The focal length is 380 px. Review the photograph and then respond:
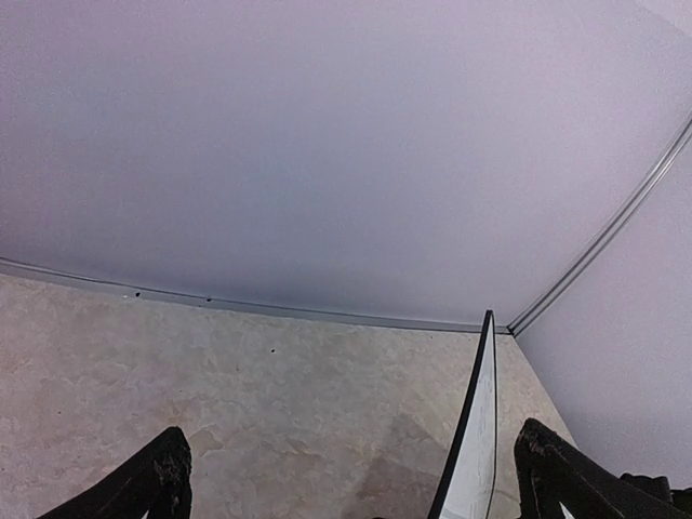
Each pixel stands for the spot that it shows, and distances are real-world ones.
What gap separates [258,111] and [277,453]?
0.373m

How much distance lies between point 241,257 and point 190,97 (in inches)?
9.10

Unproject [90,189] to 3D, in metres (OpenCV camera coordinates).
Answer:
(-0.288, -0.079, 0.357)

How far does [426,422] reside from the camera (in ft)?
1.776

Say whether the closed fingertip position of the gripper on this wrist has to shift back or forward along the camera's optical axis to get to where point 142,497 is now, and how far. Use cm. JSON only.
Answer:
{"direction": "back", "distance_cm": 2.7}

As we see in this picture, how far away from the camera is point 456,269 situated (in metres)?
0.685

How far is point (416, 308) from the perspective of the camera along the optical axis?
734 millimetres

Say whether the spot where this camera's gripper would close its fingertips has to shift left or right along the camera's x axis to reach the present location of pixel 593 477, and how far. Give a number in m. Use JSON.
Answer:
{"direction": "right", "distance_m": 0.050}

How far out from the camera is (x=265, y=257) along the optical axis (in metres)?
0.517

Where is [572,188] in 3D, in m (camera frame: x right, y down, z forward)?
(0.426, -0.135, 0.629)

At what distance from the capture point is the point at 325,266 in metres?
0.566

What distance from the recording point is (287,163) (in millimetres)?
427

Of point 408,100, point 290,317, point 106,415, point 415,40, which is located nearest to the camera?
point 106,415

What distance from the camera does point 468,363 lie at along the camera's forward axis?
716mm

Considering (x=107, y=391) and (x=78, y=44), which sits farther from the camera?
(x=107, y=391)

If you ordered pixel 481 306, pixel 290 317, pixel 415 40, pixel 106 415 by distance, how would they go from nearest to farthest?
pixel 106 415 < pixel 415 40 < pixel 290 317 < pixel 481 306

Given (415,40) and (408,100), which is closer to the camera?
(415,40)

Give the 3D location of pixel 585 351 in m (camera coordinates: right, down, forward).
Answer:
(0.581, 0.223, 0.789)

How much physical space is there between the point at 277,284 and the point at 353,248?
125 millimetres

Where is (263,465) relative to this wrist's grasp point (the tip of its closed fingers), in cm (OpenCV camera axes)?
(-9.3, 17.3, 27.5)

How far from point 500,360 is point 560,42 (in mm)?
646

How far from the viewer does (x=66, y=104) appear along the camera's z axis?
0.931ft

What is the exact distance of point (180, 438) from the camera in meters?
0.091

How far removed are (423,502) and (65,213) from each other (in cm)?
57.3

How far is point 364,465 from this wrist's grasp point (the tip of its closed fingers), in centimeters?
39.9

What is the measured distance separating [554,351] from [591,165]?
0.494 m
